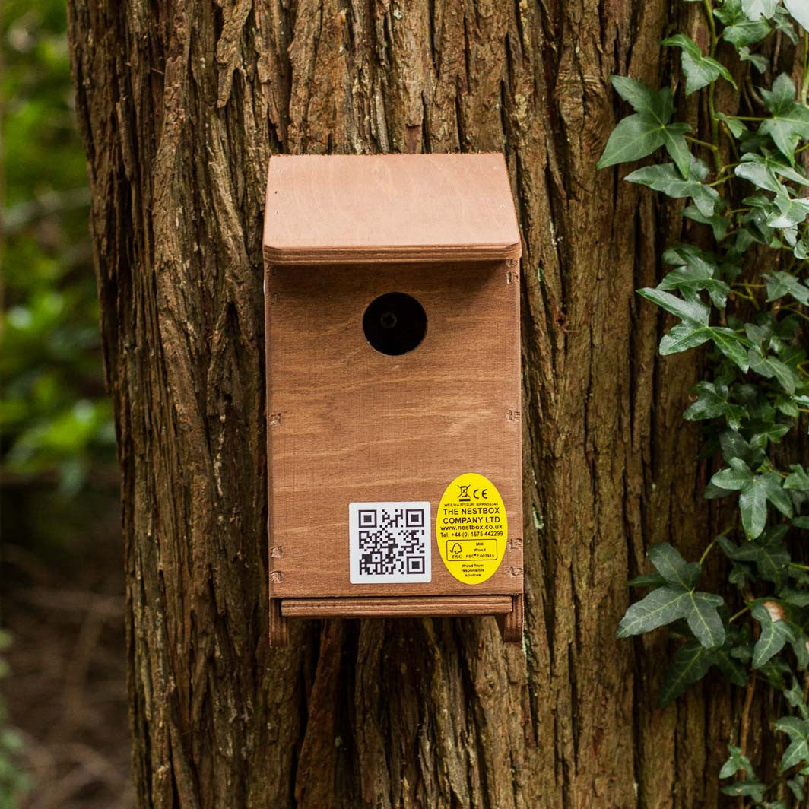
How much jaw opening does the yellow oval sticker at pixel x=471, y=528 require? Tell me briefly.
The yellow oval sticker at pixel x=471, y=528 is roughly 3.6 cm across.
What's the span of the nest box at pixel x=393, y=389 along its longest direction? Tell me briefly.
In real life, the nest box at pixel x=393, y=389 is about 23.1 cm long.
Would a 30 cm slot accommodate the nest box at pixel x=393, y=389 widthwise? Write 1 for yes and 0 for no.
1
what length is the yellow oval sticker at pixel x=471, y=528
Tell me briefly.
The estimated length of the yellow oval sticker at pixel x=471, y=528 is 5.6 cm.
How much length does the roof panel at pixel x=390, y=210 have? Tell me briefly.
At its longest, the roof panel at pixel x=390, y=210 measures roughly 12.5 cm.
